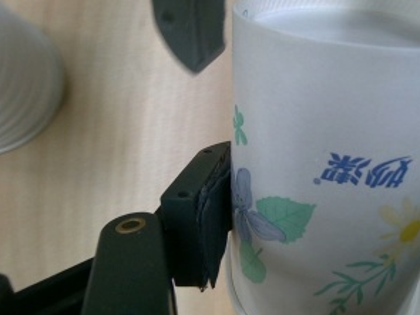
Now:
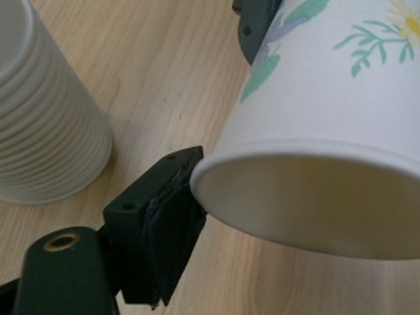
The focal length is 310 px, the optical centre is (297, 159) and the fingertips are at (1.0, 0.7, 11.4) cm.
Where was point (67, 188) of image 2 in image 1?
[20, 133]
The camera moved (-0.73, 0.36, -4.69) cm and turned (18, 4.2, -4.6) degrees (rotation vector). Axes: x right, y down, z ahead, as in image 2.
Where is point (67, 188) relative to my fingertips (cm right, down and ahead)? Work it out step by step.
Same point in image 1: (20, 133)
Lens distortion: small
Without the rotation = (20, 133) rotated by (-18, -4.2, 4.6) degrees = (-28, 208)
Disparity in x = -28 - 67 = -95 px
Pixels from centre = -28 - 297 = -325 px
Depth = (focal length * move right - pixels from centre * move ahead) / disparity = (310 * (-0.73) - (-325) * (-4.69)) / (-95) = (-226.3 - 1524.25) / (-95) = -1750.55 / (-95) = 18.4 cm
Right of the camera = (x - centre x) * depth / focal length = (67 - 297) * 18.4 / 310 = -13.7 cm
Down from the camera = (y - centre y) * depth / focal length = (188 - 159) * 18.4 / 310 = 1.7 cm
From the fingertips = (right, down, depth) - fingertips = (-13.7, 1.7, 18.4) - (1.0, 0.7, 11.4) = (-14.7, 1.0, 7.0) cm
Is that point where the fingertips would close? no
